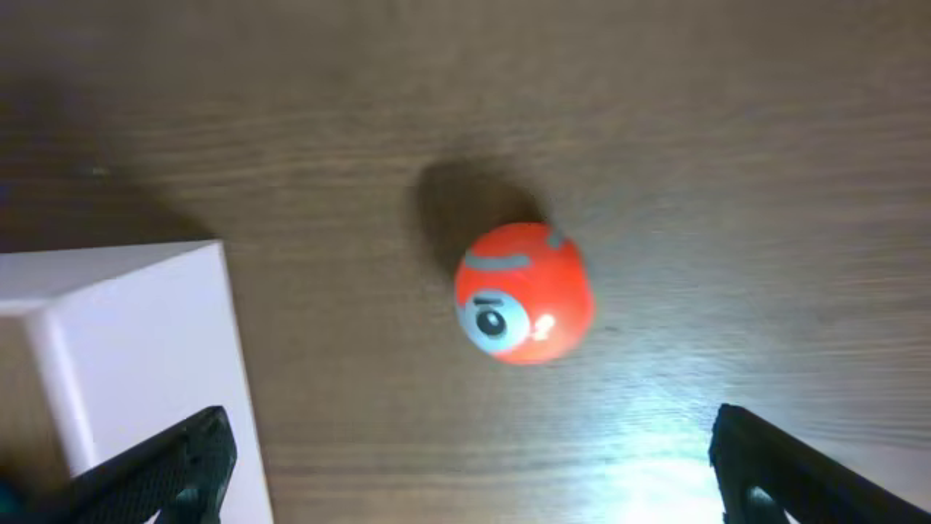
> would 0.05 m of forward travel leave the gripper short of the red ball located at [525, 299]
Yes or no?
Yes
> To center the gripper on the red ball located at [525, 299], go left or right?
Right
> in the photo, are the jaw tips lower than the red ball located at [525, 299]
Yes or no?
Yes
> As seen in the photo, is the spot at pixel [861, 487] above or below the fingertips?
Below
